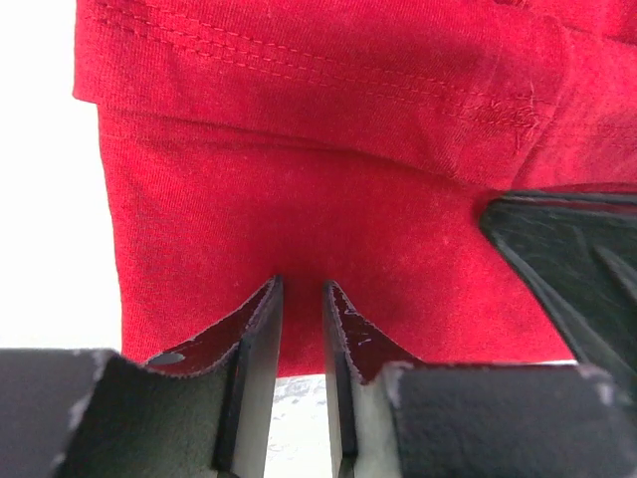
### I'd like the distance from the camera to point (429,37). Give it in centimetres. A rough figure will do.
Estimated at 10 centimetres.

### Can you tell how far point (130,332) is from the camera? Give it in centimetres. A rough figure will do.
I'd say 13 centimetres.

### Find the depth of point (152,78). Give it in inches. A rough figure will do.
Roughly 4 inches from the viewpoint.

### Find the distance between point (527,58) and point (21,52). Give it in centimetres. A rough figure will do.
Approximately 13 centimetres.

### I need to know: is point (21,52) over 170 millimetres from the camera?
no

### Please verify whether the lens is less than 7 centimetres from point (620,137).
no

